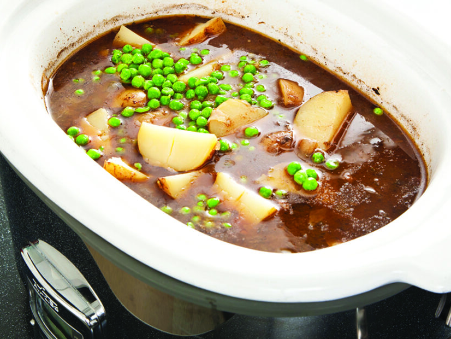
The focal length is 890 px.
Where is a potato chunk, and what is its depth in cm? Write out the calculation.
Location: (174, 147)
Endpoints: (137, 141), (212, 152)
Span in pixels = √((212 − 137)² + (152 − 141)²) = 76 px
Physical span ≈ 5.0 cm
Depth = focal length × physical span ÷ span in pixels = 890 × 5.0 ÷ 76 = 58.6 cm
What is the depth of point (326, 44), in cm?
66.9
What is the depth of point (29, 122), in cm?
52.2
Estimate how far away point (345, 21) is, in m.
0.65
